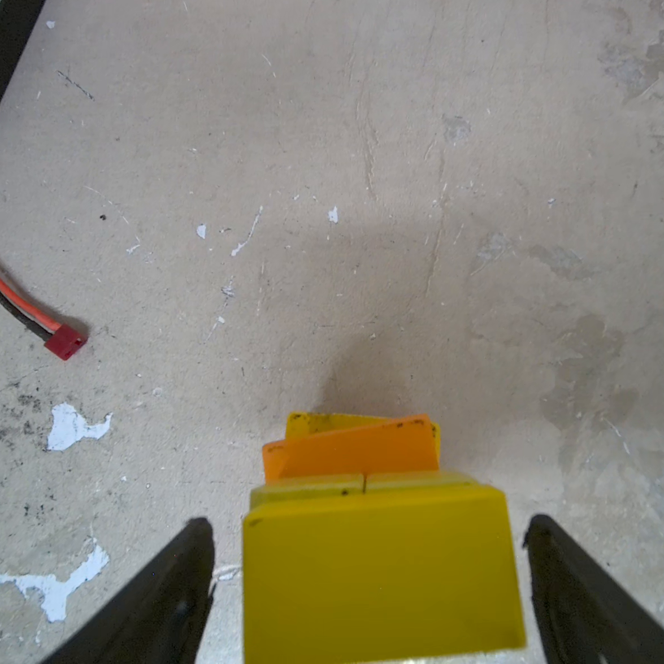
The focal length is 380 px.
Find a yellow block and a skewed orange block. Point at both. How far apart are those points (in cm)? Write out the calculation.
Yellow block: pixel (382, 575), depth ≈ 8.1 cm
Skewed orange block: pixel (393, 446), depth ≈ 12.8 cm
Difference in the image plane ≈ 1.3 cm
Depth difference = 12.8 - 8.1 = 4.7 cm
Straight-line distance = sqrt(difference in the image plane^2 + depth difference^2) = sqrt(1.3^2 + 4.7^2) = 4.9 cm
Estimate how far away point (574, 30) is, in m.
0.234
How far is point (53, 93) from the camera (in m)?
0.222
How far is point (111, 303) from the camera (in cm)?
19.7
